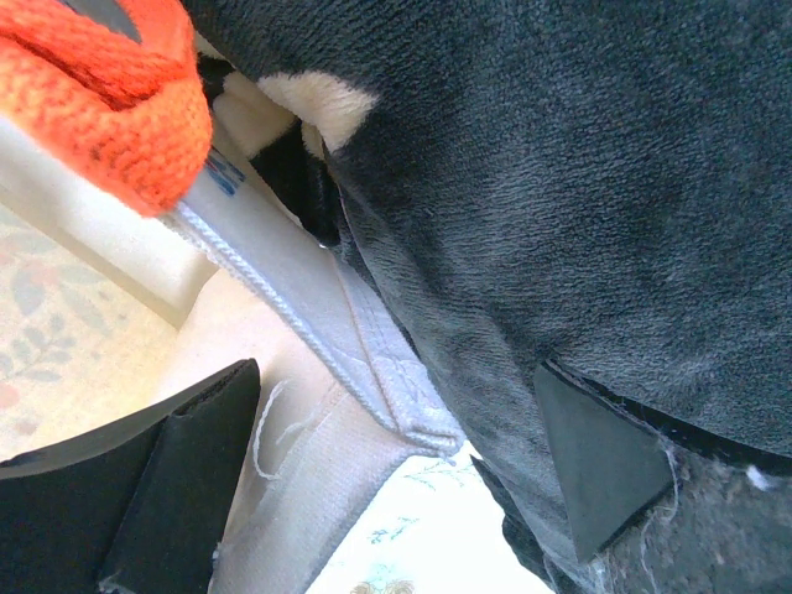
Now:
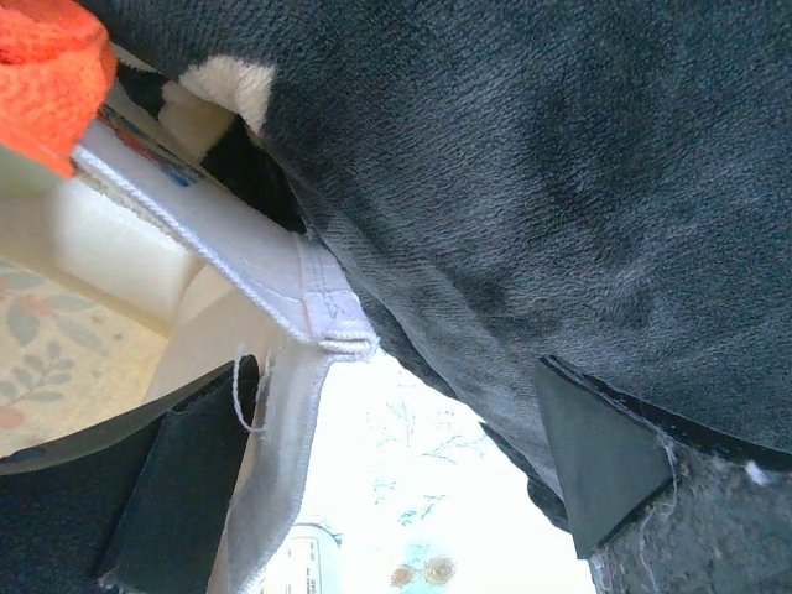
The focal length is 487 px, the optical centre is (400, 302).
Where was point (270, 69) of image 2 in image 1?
[373, 98]
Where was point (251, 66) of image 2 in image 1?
[354, 91]
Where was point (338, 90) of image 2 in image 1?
[442, 135]
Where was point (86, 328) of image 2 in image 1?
[91, 304]
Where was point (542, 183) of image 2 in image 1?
[633, 266]
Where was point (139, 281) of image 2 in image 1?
[151, 261]
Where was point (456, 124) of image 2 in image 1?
[560, 193]
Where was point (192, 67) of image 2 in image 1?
[282, 75]
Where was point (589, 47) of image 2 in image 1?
[721, 149]
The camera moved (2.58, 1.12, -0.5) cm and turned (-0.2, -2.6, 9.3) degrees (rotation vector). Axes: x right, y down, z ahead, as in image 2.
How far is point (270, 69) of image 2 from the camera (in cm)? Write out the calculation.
Same point in image 1: (373, 98)
Lens distortion: small
Without the rotation = (373, 98) rotated by (0.2, 2.6, -9.3) degrees = (362, 102)
Shift in x = 362 - 270 = 92 px
Pixels from centre = 362 - 400 = -38 px
Depth = (focal length * move right - pixels from centre * move ahead) / shift = (487 * 2.58 - (-38) * (-0.5)) / 92 = (1256.46 - 19) / 92 = 1237.46 / 92 = 13.5 cm
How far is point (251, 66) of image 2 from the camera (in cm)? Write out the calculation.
Same point in image 1: (354, 91)
Lens distortion: small
Without the rotation = (354, 91) rotated by (0.2, 2.6, -9.3) degrees = (343, 98)
Shift in x = 343 - 251 = 92 px
Pixels from centre = 343 - 400 = -57 px
Depth = (focal length * move right - pixels from centre * move ahead) / shift = (487 * 2.58 - (-57) * (-0.5)) / 92 = (1256.46 - 28.5) / 92 = 1227.96 / 92 = 13.3 cm
